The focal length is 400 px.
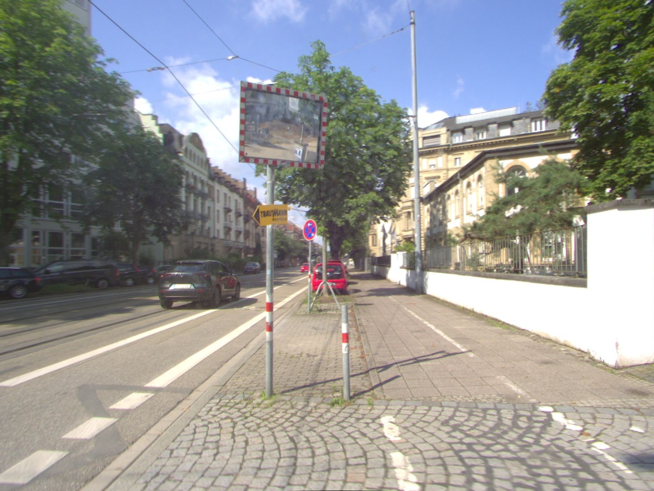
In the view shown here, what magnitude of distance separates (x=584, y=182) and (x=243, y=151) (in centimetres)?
1738

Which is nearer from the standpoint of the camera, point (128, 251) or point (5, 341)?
point (5, 341)

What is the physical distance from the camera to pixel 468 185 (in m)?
30.1

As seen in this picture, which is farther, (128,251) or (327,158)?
(128,251)

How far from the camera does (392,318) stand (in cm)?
946

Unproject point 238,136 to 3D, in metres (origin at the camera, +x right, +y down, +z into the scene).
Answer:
(-0.77, -0.91, 3.55)

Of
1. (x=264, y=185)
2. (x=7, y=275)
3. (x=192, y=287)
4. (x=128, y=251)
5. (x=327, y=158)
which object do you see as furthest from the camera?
(x=128, y=251)

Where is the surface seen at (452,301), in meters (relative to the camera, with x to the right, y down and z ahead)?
(3.79, 1.63, 12.00)

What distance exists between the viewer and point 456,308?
10724 millimetres

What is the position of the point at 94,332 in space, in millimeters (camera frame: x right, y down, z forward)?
(-4618, 1658, 8090)

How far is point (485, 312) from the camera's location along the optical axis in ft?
30.0

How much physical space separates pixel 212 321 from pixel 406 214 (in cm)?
5045

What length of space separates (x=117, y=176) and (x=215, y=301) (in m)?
21.7

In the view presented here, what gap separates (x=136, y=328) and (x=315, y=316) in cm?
415

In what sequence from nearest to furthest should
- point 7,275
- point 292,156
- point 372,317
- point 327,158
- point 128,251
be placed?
point 292,156 < point 327,158 < point 372,317 < point 7,275 < point 128,251

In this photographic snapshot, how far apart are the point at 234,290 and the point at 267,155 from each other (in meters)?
11.8

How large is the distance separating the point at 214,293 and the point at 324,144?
9.69m

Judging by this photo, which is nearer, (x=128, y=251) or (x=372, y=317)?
(x=372, y=317)

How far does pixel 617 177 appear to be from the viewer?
15.5 m

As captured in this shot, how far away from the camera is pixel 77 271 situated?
24.3 meters

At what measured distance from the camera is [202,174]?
63918mm

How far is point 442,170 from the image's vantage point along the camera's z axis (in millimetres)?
53618

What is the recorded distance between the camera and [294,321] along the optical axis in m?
9.74
